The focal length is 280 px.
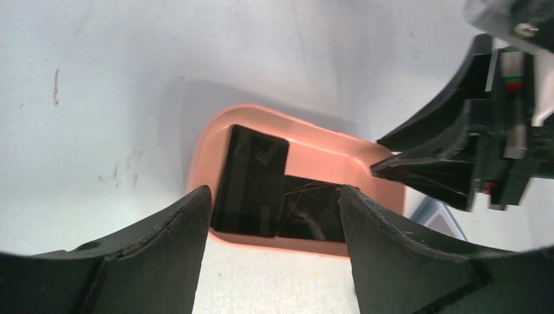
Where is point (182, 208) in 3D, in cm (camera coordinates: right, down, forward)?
(-3.7, 1.9, 10.8)

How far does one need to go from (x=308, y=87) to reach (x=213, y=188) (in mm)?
135

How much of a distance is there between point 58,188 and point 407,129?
0.260 m

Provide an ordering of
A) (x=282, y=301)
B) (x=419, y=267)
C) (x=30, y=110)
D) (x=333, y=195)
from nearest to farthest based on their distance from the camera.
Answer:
(x=419, y=267), (x=30, y=110), (x=282, y=301), (x=333, y=195)

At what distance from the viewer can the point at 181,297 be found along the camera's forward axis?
103 millimetres

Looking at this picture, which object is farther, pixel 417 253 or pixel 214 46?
pixel 214 46

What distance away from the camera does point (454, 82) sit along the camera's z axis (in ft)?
0.614

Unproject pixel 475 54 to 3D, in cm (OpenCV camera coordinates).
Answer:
(11.8, -6.2, 16.6)

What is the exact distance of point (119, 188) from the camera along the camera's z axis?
0.659 ft

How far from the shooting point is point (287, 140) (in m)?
0.252

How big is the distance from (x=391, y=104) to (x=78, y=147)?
303 mm

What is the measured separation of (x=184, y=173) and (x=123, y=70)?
0.294 feet

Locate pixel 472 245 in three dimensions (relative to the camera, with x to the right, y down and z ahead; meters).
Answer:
(0.049, 0.022, 0.070)

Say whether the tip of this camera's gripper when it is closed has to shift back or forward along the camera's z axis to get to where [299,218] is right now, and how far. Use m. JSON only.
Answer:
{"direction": "forward", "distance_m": 0.102}

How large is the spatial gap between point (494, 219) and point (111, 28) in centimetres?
48.4

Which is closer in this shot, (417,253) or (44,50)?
(417,253)

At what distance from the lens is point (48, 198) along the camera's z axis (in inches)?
7.22

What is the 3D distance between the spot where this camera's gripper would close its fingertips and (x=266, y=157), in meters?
0.095

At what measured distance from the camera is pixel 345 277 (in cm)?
27.0

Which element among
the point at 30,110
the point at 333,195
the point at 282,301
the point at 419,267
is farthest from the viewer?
the point at 333,195

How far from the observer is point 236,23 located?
0.254m

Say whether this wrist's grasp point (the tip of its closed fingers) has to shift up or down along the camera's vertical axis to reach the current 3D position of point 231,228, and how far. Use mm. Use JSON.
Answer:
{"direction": "down", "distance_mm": 38}

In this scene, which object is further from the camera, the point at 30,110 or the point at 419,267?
the point at 30,110

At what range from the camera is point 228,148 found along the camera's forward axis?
230mm

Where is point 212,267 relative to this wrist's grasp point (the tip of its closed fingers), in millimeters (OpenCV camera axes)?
(-50, 68, 72)

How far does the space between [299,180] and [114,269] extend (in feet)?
0.664

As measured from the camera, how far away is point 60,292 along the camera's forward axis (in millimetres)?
51
